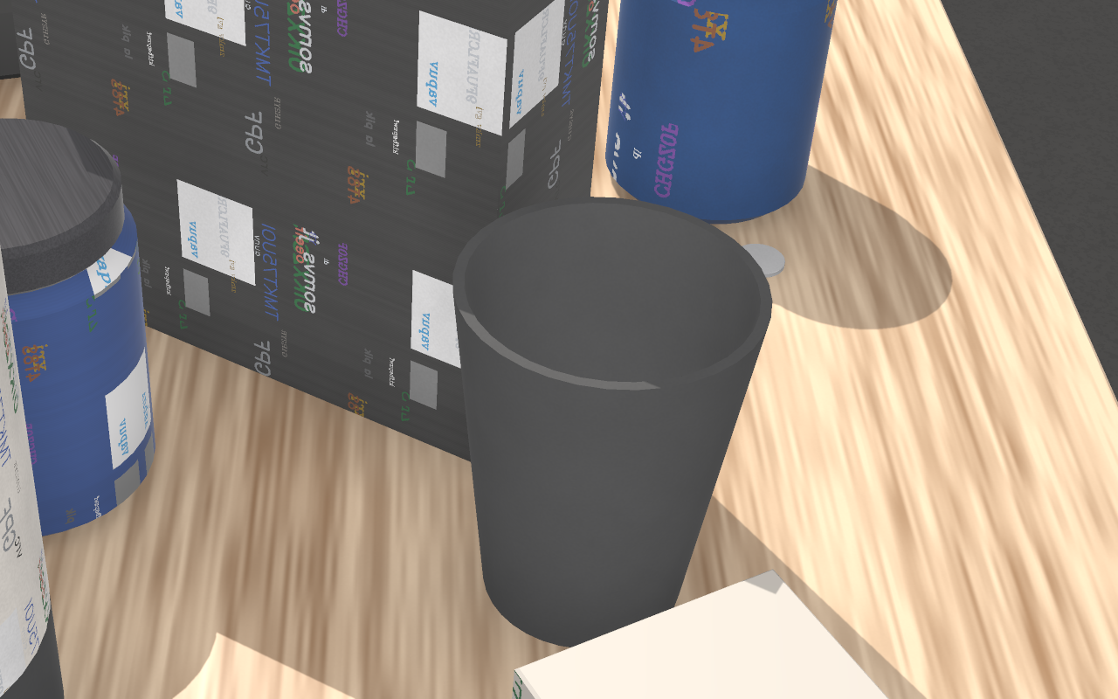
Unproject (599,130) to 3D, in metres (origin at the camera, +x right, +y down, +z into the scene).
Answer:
(0.016, -0.087, 0.741)

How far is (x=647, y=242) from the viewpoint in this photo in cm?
51.8

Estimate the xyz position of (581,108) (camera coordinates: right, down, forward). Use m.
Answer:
(0.007, -0.071, 0.551)

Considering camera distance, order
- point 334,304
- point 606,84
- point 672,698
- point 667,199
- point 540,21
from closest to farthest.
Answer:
point 672,698, point 540,21, point 334,304, point 667,199, point 606,84

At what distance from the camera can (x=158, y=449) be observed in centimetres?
57.9

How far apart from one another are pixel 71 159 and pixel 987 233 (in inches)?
13.77

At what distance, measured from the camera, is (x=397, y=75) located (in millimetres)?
513

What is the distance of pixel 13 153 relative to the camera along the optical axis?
516 mm

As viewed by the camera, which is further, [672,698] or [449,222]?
[449,222]

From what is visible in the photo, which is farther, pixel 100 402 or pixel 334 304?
pixel 334 304

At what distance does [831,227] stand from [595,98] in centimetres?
17.0

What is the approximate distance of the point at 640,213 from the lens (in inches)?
20.25

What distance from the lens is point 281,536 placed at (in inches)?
21.78

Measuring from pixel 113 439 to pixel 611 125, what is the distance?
245 mm

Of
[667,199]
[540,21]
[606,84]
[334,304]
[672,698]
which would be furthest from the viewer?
[606,84]

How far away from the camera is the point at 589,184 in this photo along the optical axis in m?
0.579

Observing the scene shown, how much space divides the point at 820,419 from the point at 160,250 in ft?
0.723

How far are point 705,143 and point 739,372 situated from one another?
0.701 ft

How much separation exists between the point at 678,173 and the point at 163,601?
25.3 cm

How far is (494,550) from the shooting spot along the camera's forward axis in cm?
51.7

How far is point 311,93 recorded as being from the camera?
532 mm

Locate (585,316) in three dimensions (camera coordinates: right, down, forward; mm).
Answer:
(8, -9, 532)
